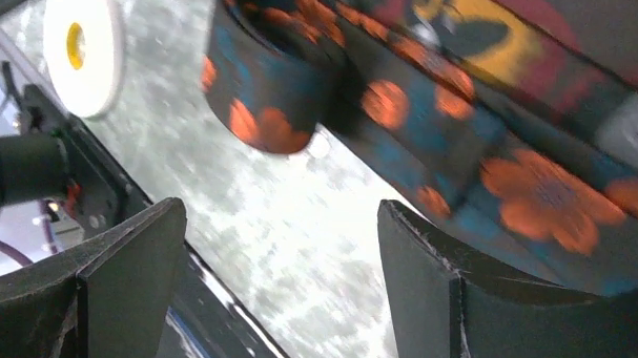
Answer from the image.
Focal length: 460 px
Still short of the roll at (81, 21) after the jaws advance 400 mm straight ahead? -> no
Is the gripper currently to the right of the roll at (81, 21), so that it must move left? -> yes
